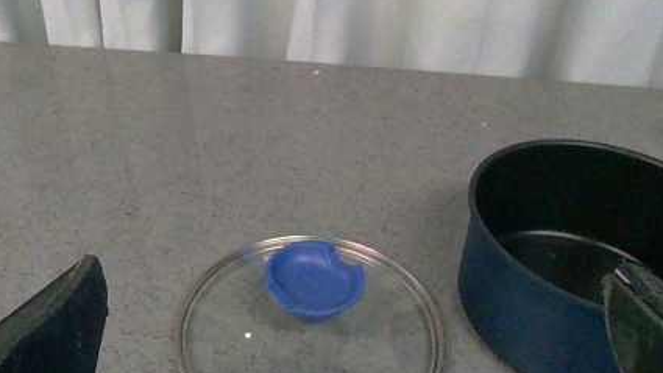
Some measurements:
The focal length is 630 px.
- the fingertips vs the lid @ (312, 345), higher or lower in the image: higher
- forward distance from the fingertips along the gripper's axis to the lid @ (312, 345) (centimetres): 20.1
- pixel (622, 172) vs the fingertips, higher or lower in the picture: higher
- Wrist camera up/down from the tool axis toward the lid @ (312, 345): down
